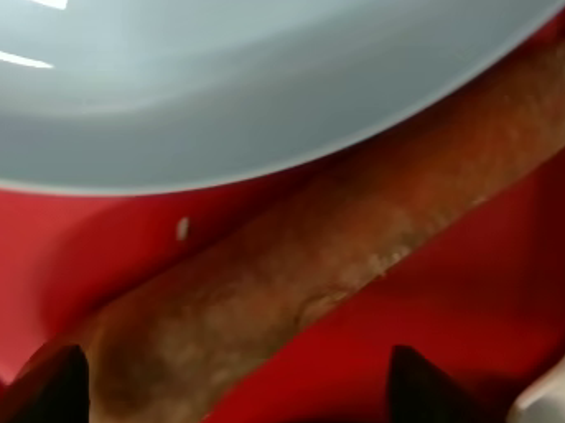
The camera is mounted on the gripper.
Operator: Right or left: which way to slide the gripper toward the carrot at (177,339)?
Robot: left
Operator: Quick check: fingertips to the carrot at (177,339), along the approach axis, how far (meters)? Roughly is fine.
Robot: 0.01
